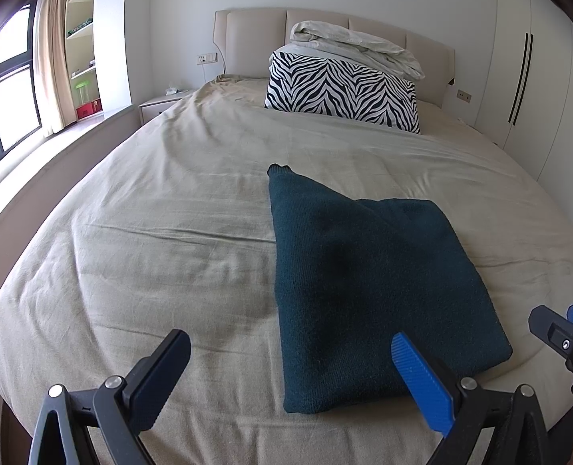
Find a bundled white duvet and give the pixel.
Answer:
[357, 45]

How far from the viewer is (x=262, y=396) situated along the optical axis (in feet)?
0.539

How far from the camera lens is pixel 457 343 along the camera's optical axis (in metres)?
0.165

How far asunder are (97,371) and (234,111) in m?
0.795

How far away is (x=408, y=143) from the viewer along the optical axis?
647 millimetres

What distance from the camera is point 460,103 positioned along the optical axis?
5.453 feet

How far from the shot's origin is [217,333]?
205 millimetres

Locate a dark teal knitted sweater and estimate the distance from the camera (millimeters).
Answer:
(370, 285), 207 millimeters

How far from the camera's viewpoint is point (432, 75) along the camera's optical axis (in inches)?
57.46

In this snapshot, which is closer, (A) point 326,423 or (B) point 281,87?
(A) point 326,423

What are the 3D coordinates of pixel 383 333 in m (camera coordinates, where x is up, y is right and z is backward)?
(-0.080, 0.079, -0.174)

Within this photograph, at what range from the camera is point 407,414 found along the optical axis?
0.486 feet

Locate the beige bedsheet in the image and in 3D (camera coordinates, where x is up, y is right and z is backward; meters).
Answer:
(148, 230), at (0.007, -0.187, -0.295)

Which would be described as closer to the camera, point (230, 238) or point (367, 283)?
point (367, 283)

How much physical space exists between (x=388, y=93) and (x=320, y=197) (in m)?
0.804

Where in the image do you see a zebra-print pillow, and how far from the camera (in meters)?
[343, 88], 0.780 meters

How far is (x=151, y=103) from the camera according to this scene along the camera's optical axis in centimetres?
145.7

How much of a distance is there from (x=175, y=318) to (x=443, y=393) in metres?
0.226

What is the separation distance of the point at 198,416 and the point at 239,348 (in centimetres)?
7.3

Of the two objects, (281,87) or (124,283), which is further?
(281,87)

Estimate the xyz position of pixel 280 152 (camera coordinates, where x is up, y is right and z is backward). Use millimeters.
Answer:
(168, -12, -493)
